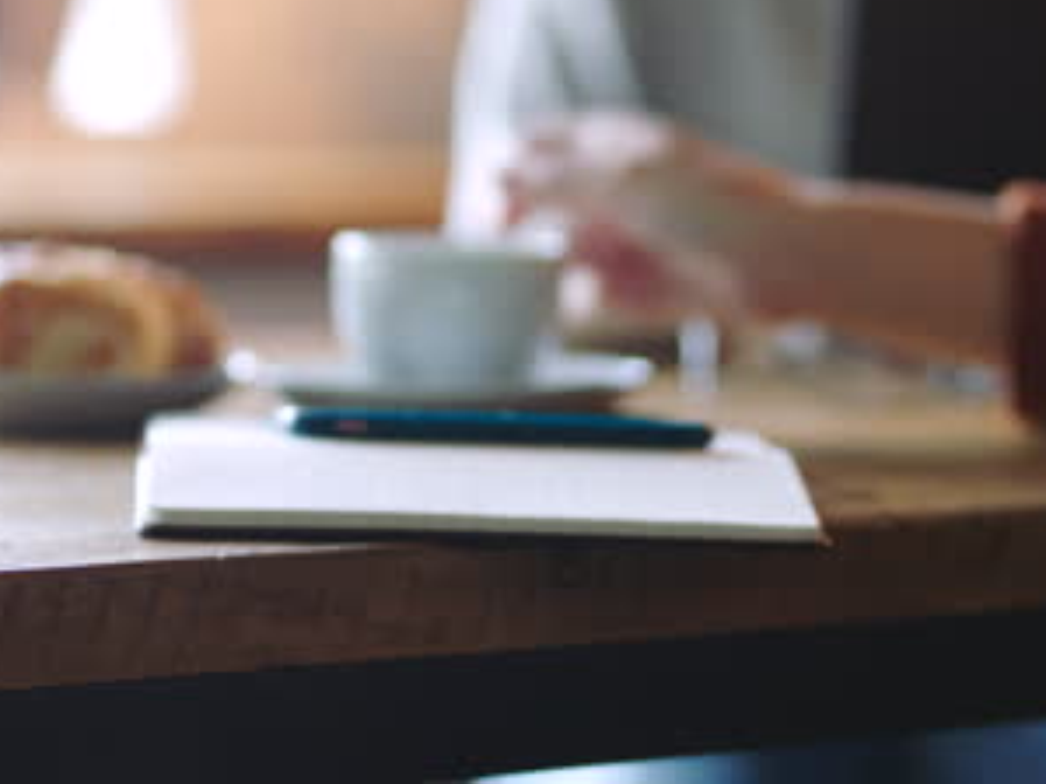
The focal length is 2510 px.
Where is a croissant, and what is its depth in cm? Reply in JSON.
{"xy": [71, 313], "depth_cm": 91.6}
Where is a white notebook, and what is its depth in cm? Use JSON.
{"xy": [460, 488], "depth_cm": 74.1}
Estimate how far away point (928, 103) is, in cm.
107.1
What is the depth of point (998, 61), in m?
1.066
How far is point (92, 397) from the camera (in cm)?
88.4
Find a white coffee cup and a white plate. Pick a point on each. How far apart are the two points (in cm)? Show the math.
White coffee cup: pixel (442, 309), depth ≈ 93.1 cm
White plate: pixel (383, 397), depth ≈ 89.5 cm
Offset in the image plane ≈ 3.7 cm
Depth offset = 93.1 − 89.5 = 3.6 cm
Total distance = √(offset in the image plane² + depth offset²) = √(3.7² + 3.6²) = 5.2 cm
